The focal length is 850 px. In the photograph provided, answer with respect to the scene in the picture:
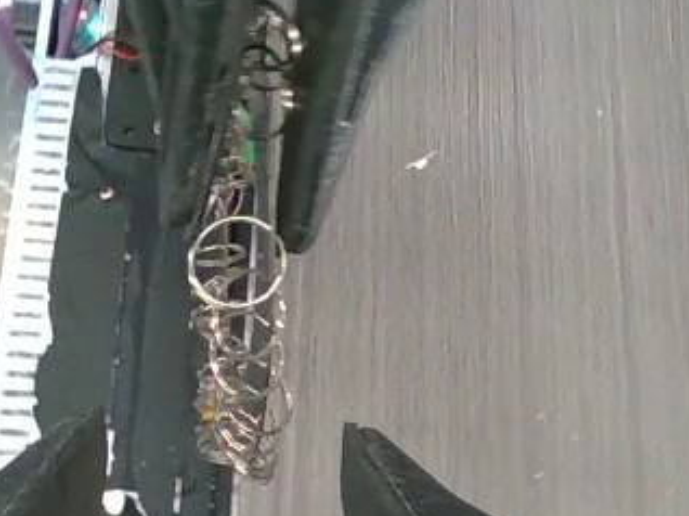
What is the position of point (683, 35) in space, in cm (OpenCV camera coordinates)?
(22.3, -14.6, 60.9)

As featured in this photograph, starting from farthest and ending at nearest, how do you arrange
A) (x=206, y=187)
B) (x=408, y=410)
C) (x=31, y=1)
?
(x=31, y=1) → (x=408, y=410) → (x=206, y=187)

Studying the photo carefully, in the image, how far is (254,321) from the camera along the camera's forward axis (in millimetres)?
205

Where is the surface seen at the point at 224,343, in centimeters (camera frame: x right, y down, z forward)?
(-2.9, 2.1, 20.4)

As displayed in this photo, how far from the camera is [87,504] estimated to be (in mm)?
131

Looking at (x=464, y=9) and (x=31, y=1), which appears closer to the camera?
(x=31, y=1)

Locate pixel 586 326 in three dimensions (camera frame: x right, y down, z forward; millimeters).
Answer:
(142, 42, 526)

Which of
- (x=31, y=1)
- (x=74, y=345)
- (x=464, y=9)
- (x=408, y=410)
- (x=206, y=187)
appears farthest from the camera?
(x=464, y=9)

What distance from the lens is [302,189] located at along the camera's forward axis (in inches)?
7.68

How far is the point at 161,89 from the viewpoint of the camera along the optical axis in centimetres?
20.3

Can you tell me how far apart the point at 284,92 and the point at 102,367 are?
0.971ft

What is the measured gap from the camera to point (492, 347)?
509 mm

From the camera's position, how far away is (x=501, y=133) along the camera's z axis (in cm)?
55.7

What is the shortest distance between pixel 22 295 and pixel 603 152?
0.369m

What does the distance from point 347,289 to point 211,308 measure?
30.1cm

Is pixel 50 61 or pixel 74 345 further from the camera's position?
pixel 50 61

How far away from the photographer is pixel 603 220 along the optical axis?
0.552 m

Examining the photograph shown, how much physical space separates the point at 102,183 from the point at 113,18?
0.366 ft

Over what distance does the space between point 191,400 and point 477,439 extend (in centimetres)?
16.4

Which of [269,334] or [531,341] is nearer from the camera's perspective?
[269,334]

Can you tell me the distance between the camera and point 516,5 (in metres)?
0.591

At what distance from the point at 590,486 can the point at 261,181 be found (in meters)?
0.367

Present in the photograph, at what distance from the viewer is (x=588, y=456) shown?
0.500 m
